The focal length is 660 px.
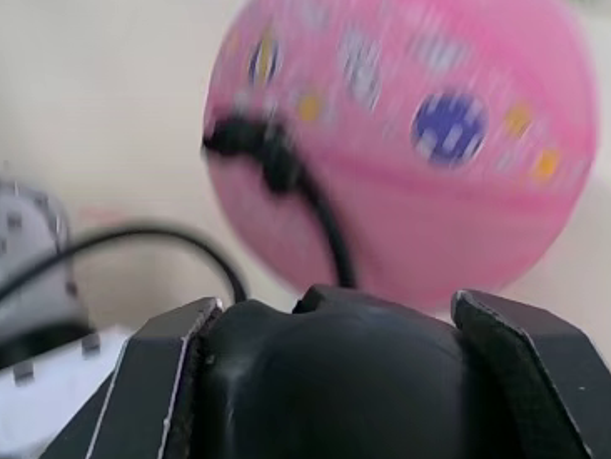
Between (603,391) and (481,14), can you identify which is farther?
(481,14)

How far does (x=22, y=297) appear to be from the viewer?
0.235 m

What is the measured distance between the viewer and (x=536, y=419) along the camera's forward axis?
0.067m

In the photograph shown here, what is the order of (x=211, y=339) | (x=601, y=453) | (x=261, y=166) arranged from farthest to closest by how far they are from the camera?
(x=261, y=166) → (x=211, y=339) → (x=601, y=453)

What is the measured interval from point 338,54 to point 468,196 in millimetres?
72

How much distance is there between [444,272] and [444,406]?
20.4 centimetres

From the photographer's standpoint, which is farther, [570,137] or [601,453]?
[570,137]

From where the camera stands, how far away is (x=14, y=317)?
0.232m

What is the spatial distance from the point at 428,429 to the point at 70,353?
0.612 ft

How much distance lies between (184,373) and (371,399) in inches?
0.81

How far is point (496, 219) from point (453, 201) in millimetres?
22

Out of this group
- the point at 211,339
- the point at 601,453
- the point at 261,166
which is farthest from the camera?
the point at 261,166

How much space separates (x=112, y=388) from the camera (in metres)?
0.068

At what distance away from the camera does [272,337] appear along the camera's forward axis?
7.6 centimetres

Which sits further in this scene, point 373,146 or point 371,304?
point 373,146

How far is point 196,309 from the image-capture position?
0.086 m

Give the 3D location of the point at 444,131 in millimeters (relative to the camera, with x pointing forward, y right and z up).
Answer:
(241, 51, 35)

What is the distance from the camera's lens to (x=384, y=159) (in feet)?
0.797

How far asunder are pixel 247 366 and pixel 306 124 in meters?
0.184

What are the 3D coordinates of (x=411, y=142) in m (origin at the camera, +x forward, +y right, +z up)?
(0.242, 0.039, 0.031)

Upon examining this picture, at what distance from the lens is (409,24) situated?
24.5 centimetres

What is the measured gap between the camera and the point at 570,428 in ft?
0.201

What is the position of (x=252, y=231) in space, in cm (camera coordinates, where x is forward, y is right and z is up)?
(28.4, -2.2, -0.1)
